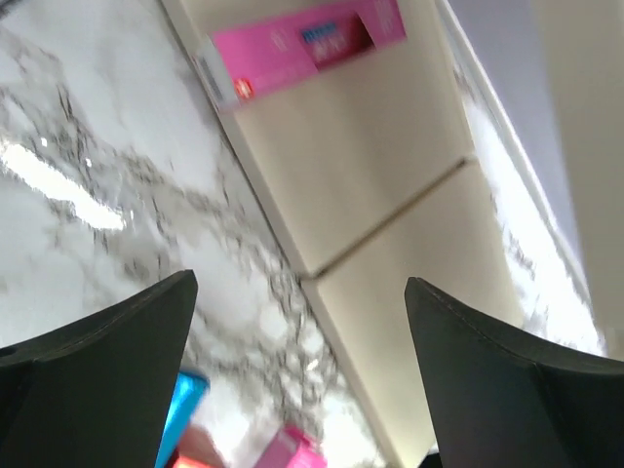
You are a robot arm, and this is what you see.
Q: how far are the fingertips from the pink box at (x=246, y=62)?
5.6 in away.
